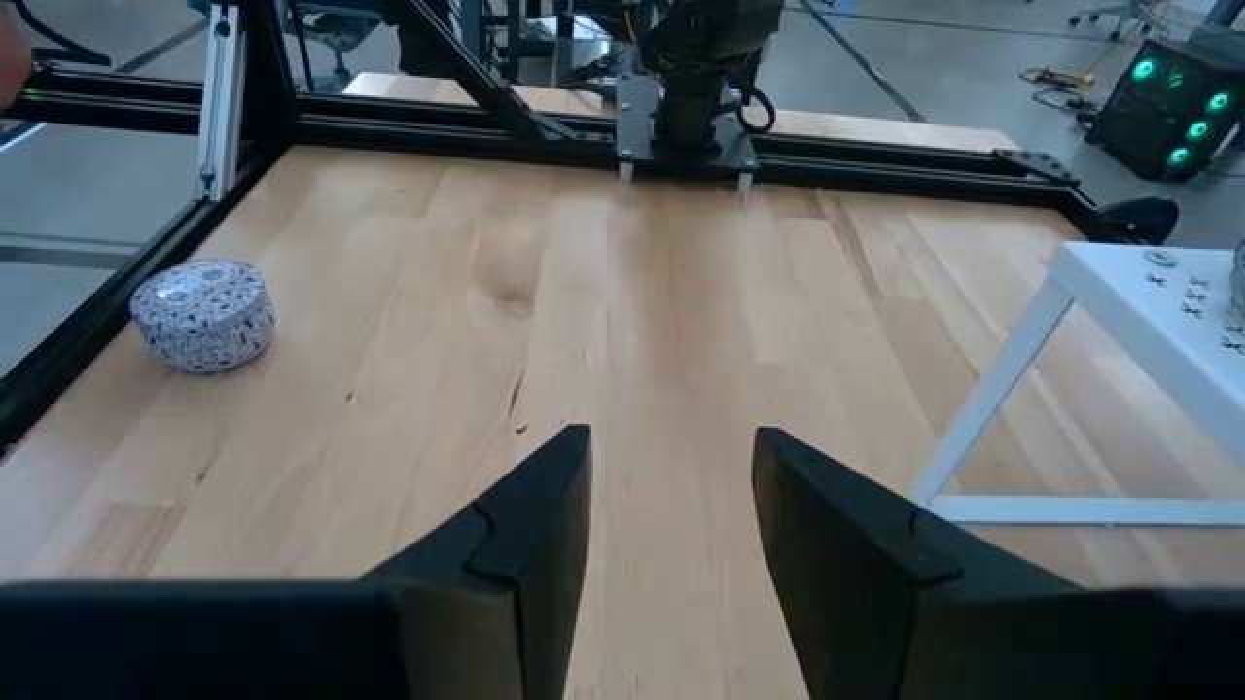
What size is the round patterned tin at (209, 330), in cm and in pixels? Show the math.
Physical span ≈ 6.1 cm
Edges: (185, 265), (224, 368)
Apparent span = √((224 − 185)² + (368 − 265)²) = 110 px
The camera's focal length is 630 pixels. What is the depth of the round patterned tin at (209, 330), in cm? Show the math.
Depth = focal length × physical span ÷ apparent span = 630 × 6.1 ÷ 110 = 34.9 cm
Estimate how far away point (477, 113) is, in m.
0.579
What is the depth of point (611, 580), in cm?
27.4
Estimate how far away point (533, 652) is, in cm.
6.4
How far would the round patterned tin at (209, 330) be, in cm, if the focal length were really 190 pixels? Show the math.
Depth = focal length × physical span ÷ apparent span = 190 × 6.1 ÷ 110 = 10.5 cm
